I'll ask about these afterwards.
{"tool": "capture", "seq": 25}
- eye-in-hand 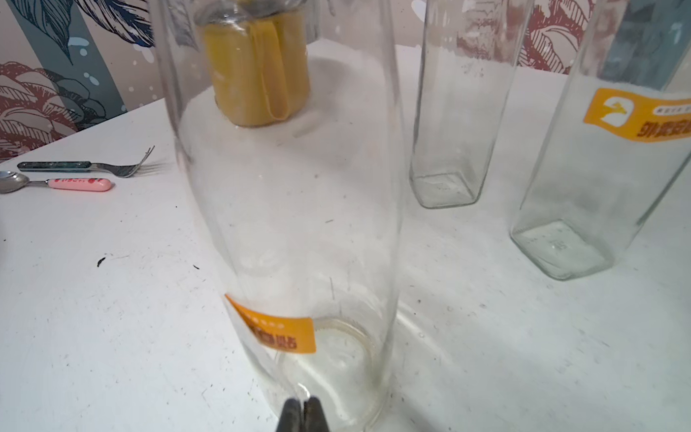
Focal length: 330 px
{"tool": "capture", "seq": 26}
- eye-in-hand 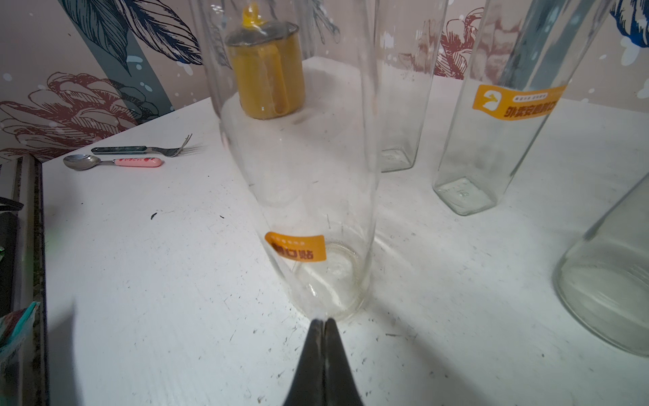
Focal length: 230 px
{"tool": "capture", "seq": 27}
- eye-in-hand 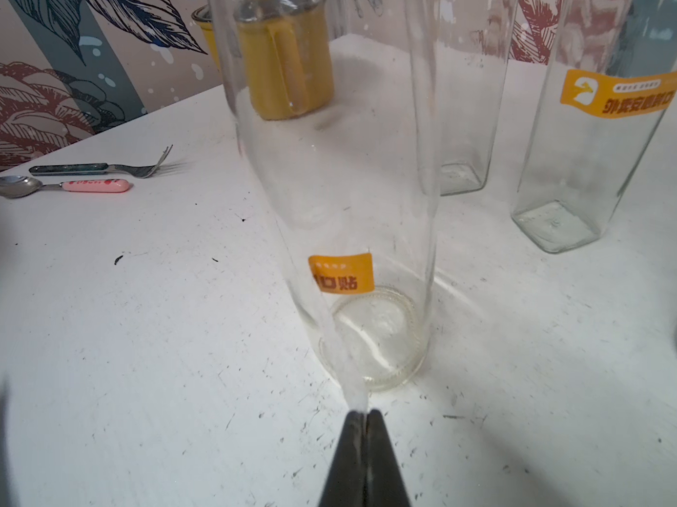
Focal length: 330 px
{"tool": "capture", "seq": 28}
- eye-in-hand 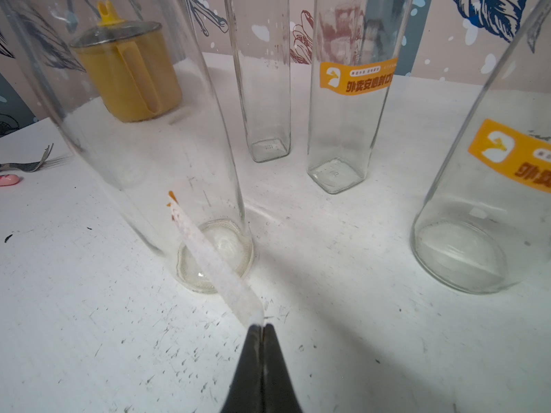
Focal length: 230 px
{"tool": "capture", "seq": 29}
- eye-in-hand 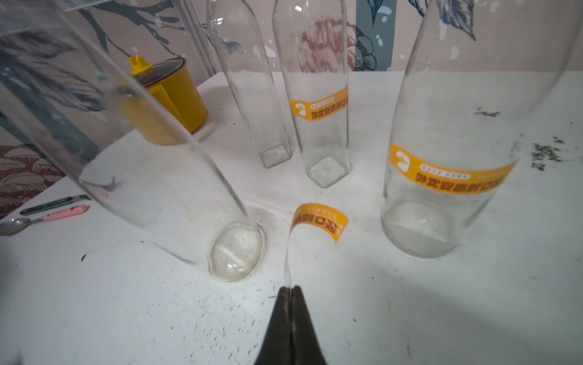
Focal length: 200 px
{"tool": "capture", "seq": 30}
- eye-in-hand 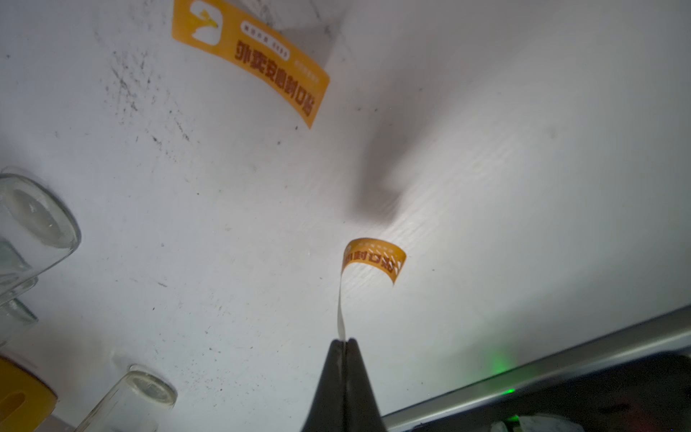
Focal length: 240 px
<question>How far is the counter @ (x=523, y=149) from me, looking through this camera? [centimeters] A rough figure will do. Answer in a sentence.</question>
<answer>Looking through the camera, the counter @ (x=523, y=149) is about 10 centimeters away.</answer>
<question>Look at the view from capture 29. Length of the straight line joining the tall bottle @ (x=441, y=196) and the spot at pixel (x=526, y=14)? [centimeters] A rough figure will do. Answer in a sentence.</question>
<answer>From the tall bottle @ (x=441, y=196) to the spot at pixel (x=526, y=14) it is 9 centimeters.</answer>
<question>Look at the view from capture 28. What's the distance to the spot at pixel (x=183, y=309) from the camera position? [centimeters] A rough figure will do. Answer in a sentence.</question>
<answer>Along the camera's viewing axis, the spot at pixel (x=183, y=309) is 19 centimeters out.</answer>
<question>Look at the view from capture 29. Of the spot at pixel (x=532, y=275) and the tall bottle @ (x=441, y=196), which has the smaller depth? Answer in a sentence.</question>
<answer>Depth-wise, of the spot at pixel (x=532, y=275) and the tall bottle @ (x=441, y=196), the nearer is the tall bottle @ (x=441, y=196).</answer>
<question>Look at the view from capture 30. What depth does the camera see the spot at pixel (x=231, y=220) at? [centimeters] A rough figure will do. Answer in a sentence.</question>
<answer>The spot at pixel (x=231, y=220) appears at a camera distance of 16 centimeters.</answer>
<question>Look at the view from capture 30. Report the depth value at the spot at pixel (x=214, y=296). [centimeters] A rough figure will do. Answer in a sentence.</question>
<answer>As far as I can tell, the spot at pixel (x=214, y=296) is 20 centimeters from the camera.</answer>
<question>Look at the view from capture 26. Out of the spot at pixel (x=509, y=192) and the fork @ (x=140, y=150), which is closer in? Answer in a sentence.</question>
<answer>Comparing how far the spot at pixel (x=509, y=192) and the fork @ (x=140, y=150) are from the camera, the nearer is the spot at pixel (x=509, y=192).</answer>
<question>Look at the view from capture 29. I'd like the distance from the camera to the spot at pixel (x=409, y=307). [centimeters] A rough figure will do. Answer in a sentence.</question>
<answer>The picture puts the spot at pixel (x=409, y=307) at a depth of 18 centimeters.</answer>
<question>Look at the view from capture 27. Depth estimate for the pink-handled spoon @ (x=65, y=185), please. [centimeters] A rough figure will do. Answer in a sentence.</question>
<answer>The z-distance from the camera to the pink-handled spoon @ (x=65, y=185) is 41 centimeters.</answer>
